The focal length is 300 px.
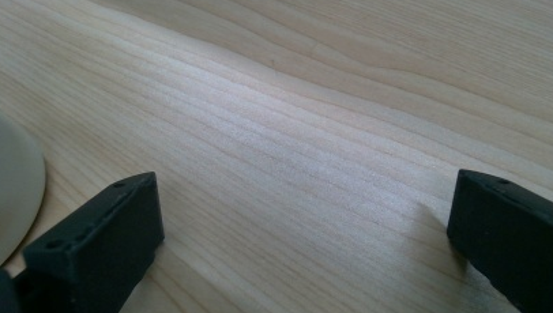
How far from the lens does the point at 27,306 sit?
0.159 feet

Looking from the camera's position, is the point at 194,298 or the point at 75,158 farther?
the point at 75,158

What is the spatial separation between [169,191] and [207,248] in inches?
0.98

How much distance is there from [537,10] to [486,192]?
0.14 meters

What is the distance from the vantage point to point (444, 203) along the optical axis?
0.10 m

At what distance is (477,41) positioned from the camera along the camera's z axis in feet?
0.45

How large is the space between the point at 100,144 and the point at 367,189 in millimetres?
101

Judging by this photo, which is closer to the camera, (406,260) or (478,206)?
(478,206)

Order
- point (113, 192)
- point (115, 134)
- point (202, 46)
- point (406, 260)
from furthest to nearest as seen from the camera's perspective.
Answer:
1. point (202, 46)
2. point (115, 134)
3. point (406, 260)
4. point (113, 192)

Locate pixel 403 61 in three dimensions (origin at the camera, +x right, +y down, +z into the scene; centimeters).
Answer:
(5.6, -4.2, 13.1)

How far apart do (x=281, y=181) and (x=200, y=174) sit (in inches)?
1.14

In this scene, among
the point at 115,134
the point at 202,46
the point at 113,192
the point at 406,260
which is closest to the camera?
the point at 113,192

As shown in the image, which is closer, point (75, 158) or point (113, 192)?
point (113, 192)

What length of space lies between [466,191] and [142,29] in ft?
0.49

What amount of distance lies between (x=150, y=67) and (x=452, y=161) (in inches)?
5.08

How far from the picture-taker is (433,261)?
0.302 ft

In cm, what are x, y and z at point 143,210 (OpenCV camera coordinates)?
(-3.3, 1.3, 7.2)

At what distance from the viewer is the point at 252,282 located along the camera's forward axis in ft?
0.29

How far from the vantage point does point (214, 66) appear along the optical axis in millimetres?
130

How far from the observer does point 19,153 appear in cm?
9.5

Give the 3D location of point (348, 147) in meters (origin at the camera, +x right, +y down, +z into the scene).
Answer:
(0.027, -0.003, 0.111)

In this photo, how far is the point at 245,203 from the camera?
0.333 feet

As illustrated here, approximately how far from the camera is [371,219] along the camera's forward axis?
9.8 centimetres
